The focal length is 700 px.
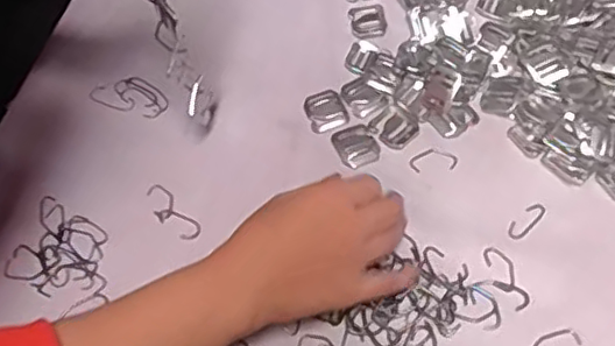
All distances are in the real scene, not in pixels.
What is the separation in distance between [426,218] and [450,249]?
2.9 centimetres

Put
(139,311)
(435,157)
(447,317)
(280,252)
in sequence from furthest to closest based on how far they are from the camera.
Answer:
1. (435,157)
2. (447,317)
3. (280,252)
4. (139,311)

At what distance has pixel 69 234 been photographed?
0.520 m

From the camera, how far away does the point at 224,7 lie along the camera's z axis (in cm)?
62.4

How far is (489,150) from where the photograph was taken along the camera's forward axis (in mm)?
530

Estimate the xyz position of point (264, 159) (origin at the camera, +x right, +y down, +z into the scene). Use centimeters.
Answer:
(-3.2, -1.1, 54.0)

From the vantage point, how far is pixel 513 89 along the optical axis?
546 mm

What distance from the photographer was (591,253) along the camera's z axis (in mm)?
484

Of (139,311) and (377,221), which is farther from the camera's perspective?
(377,221)

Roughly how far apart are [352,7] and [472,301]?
27.3cm

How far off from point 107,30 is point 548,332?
1.395 feet

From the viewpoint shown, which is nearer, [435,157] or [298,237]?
[298,237]

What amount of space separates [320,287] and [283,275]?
0.087 ft

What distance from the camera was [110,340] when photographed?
36.0 centimetres

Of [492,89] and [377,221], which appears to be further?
[492,89]

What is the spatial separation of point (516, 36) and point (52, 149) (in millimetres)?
384

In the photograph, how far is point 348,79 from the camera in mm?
568

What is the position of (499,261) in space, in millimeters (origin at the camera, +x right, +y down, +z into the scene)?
(134, 61, 488)

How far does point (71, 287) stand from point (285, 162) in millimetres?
176

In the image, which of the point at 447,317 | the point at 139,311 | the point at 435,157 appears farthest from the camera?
the point at 435,157

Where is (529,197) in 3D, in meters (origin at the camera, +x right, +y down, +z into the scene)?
(0.163, 0.017, 0.510)

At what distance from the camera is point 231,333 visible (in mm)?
400

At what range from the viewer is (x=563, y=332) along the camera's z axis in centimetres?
46.1
